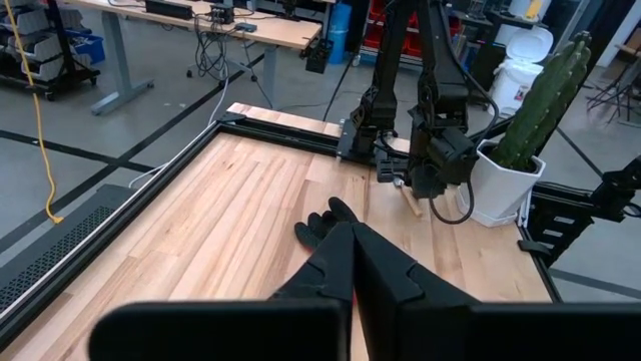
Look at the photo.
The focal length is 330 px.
- the spot at (364, 198) depth (from camera): 0.70 m.
- closer: the spot at (596, 260) or the spot at (116, 15): The spot at (596, 260).
- true distance the spot at (346, 168) to the spot at (596, 260): 2.08 m.
- the spot at (346, 168) distance from viewpoint: 0.78 m.
- distance from camera to the spot at (559, 269): 1.86 m.
- range to the spot at (586, 124): 3.83 m.
- 3D distance between the spot at (364, 198) and the spot at (30, 194): 1.94 m.
- the spot at (30, 194) distance from lens: 1.72 m.
